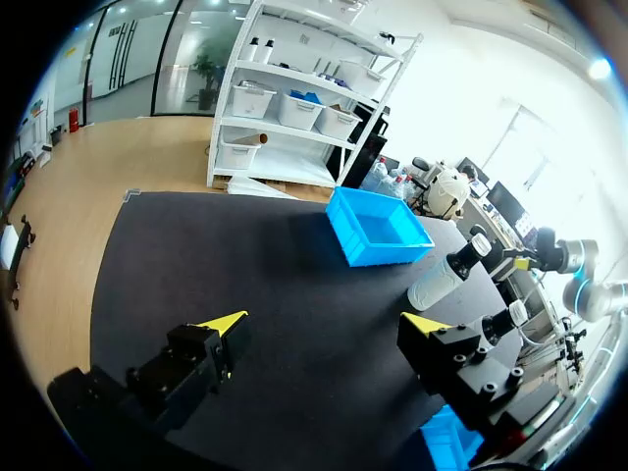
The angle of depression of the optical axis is 41 deg.
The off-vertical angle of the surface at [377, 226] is 89 deg.
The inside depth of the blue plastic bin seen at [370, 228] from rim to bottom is 67 mm.
